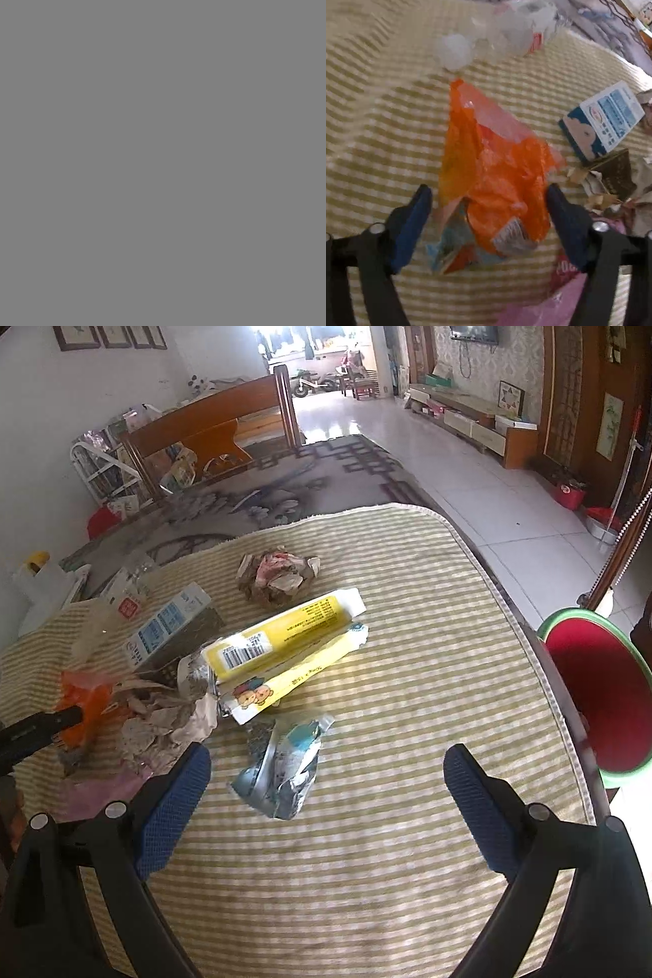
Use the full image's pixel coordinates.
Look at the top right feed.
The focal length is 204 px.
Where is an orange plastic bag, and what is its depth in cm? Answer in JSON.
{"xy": [491, 152], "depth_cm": 10.6}
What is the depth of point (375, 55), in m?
0.167
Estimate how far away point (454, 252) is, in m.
0.094
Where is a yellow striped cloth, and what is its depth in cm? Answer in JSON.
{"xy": [326, 112], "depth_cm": 12.1}
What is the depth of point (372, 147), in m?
0.130
